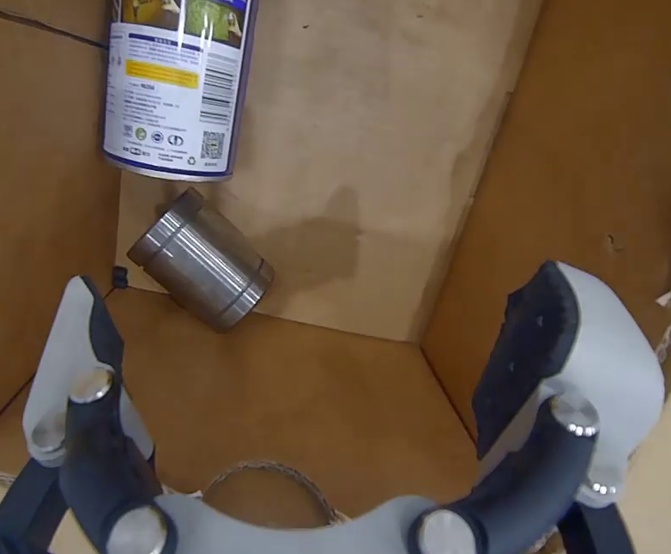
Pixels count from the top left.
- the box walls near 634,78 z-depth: 6.2 inches
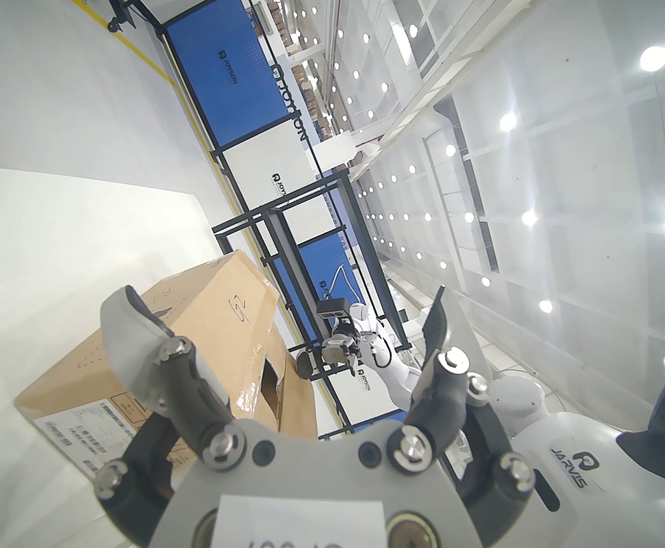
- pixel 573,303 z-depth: 151.9 inches
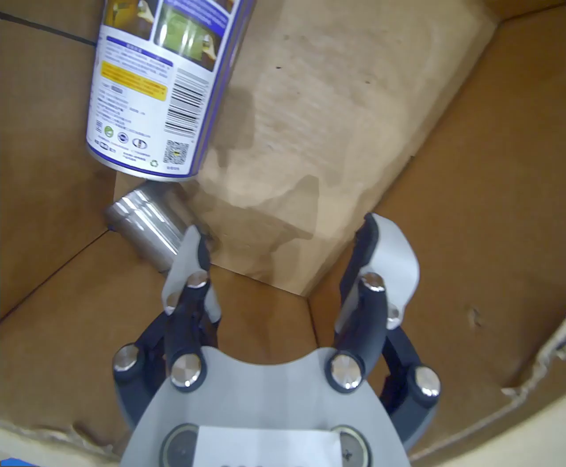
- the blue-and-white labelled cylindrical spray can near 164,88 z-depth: 3.6 inches
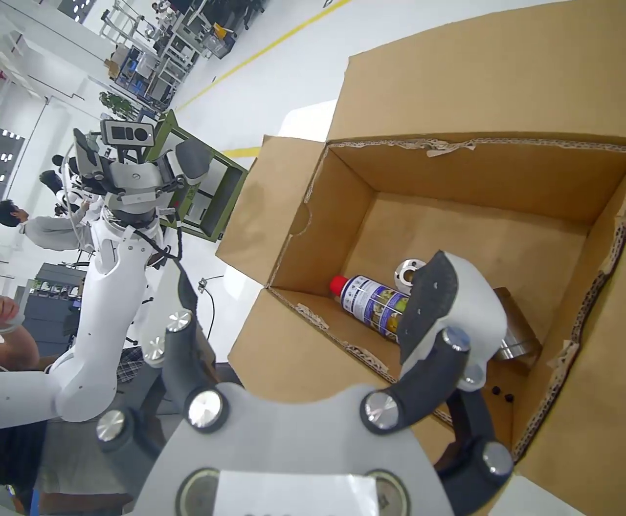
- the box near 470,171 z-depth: 9.8 inches
